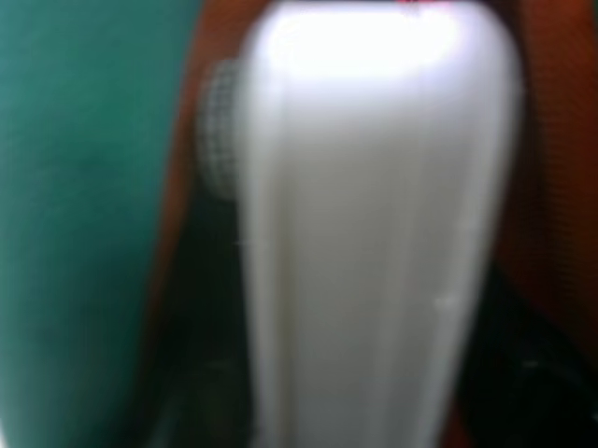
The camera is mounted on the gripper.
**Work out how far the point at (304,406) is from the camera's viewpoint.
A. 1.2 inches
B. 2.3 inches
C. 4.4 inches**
B. 2.3 inches

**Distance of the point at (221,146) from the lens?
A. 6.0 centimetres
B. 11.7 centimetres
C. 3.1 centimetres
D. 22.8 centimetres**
A. 6.0 centimetres

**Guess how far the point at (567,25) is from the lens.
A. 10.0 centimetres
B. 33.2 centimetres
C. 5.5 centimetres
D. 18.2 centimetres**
C. 5.5 centimetres

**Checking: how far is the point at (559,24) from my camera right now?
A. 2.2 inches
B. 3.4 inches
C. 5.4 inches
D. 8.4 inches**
A. 2.2 inches

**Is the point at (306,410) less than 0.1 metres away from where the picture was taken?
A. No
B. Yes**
B. Yes

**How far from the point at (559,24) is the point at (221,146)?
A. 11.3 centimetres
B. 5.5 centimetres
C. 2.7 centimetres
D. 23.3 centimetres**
B. 5.5 centimetres

